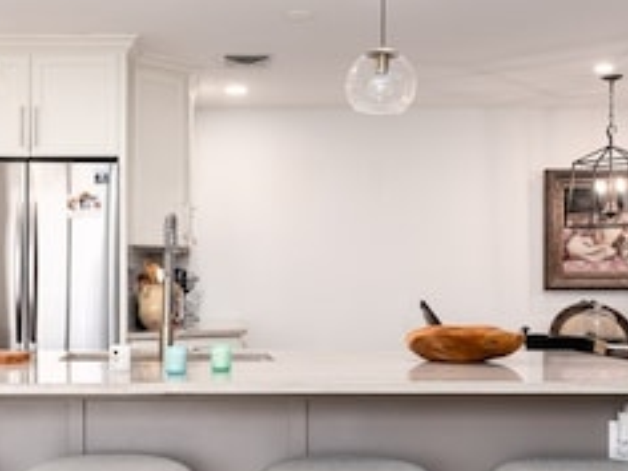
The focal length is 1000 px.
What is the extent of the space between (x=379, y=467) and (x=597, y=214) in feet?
17.0

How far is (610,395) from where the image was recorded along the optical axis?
2817mm

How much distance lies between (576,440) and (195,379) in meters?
1.12

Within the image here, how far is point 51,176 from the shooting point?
202 inches

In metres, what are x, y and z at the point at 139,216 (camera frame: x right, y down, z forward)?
(-0.99, -0.11, 5.59)

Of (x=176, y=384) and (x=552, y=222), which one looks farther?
(x=552, y=222)

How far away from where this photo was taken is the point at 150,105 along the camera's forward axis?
561 cm

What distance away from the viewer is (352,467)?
2550 millimetres

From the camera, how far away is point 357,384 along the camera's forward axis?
8.33ft

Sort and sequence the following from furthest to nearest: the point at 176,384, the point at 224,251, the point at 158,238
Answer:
the point at 224,251 > the point at 158,238 > the point at 176,384

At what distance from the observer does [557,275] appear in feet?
23.9

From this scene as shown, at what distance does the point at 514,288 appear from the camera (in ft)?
24.0

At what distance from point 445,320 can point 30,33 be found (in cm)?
360

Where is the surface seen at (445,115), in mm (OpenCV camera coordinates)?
(904, -837, 7281)

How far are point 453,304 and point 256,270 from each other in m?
1.41

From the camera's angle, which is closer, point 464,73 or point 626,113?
point 464,73

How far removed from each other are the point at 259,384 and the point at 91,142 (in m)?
2.98

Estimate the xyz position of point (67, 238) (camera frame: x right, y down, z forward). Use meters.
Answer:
(-1.29, 0.01, 5.12)

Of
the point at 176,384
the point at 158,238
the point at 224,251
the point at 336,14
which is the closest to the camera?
the point at 176,384

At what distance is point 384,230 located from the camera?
7.18 meters

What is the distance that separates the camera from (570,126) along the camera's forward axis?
7399mm

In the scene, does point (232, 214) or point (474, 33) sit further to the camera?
point (232, 214)

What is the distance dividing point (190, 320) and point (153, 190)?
1265 mm
